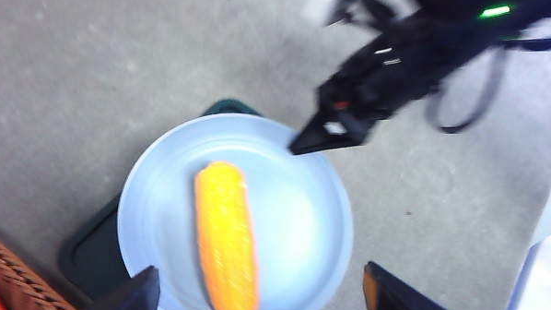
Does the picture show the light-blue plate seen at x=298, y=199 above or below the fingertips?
In the picture, the light-blue plate seen at x=298, y=199 is above the fingertips.
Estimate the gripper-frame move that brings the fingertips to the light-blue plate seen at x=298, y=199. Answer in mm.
The fingertips will meet the light-blue plate seen at x=298, y=199 after a gripper-frame move of 33 millimetres to the right, 93 millimetres down and 266 millimetres forward.
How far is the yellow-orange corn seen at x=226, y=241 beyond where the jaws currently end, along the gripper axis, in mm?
The yellow-orange corn seen at x=226, y=241: 196 millimetres.
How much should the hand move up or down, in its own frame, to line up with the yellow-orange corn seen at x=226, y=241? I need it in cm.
For the arm to point straight at the yellow-orange corn seen at x=226, y=241, its up/down shift in the gripper's frame is 9.9 centimetres down.
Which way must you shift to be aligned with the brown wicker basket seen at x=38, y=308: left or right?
Looks like left.
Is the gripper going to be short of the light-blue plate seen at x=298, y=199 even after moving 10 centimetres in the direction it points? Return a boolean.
true
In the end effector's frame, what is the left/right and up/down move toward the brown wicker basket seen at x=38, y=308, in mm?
Move 176 millimetres to the left and 141 millimetres down.
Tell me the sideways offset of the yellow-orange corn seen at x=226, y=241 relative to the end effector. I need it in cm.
Around 3.1 centimetres to the left.
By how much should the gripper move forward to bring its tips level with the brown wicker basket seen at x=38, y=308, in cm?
Approx. 16.5 centimetres.
